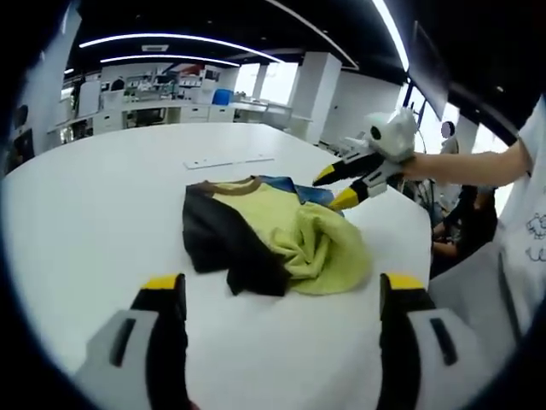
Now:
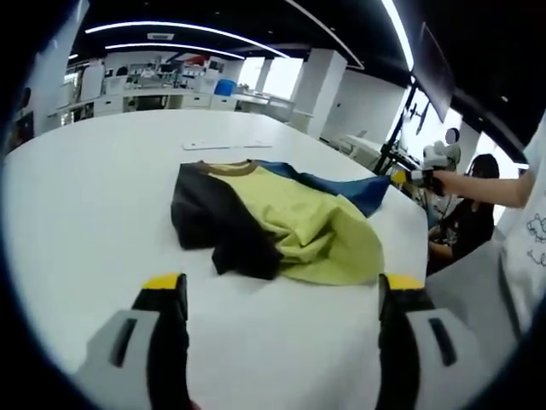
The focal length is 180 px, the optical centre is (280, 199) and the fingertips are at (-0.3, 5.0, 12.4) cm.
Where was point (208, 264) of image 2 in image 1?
[223, 285]
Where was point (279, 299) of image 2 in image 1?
[289, 313]
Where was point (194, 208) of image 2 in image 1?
[205, 235]
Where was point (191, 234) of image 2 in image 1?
[204, 258]
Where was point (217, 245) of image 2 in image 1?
[230, 267]
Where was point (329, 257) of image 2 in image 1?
[331, 268]
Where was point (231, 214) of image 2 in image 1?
[239, 236]
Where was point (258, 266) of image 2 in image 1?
[268, 283]
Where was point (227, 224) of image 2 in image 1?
[236, 245]
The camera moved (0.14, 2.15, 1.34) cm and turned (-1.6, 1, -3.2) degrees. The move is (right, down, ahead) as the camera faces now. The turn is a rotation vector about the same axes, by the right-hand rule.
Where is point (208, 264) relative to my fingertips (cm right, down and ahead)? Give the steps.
Match in image 1: (223, 285)
Lens distortion: too large to triangulate
Depth by eye: about 18.0 cm
Right of the camera: about -8.0 cm
Down from the camera: about 7.2 cm
Offset = (right, down, depth) - fingertips = (-8.0, 7.2, 18.0) - (-0.3, 5.0, 12.4) = (-7.7, 2.2, 5.6) cm
If I closed now, would that point be between the fingertips? no
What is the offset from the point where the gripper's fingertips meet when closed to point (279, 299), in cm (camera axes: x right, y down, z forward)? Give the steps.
Match in image 1: (289, 313)
Lens distortion: too large to triangulate
Depth by eye: about 17.1 cm
Right of the camera: about -0.1 cm
Down from the camera: about 10.6 cm
Offset = (right, down, depth) - fingertips = (-0.1, 10.6, 17.1) - (-0.3, 5.0, 12.4) = (0.2, 5.6, 4.7) cm
If I closed now, would that point be between the fingertips? no
